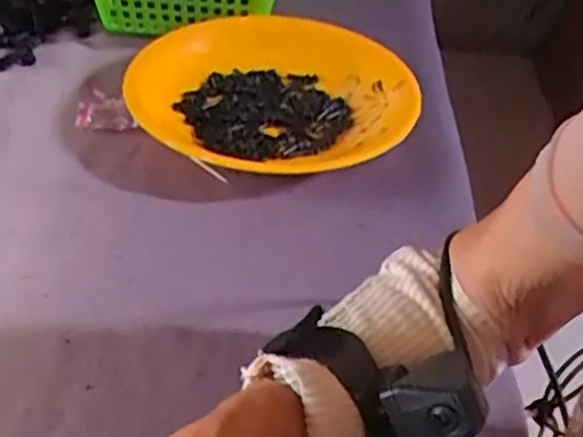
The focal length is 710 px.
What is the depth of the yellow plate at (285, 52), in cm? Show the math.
Edges: (121, 86), (422, 104)
Actual size ≈ 26.2 cm
Apparent size = √((422 - 121)² + (104 - 86)²) = 302 px
Distance from the camera = focal length · actual size / apparent size = 710 · 26.2 / 302 = 61.6 cm
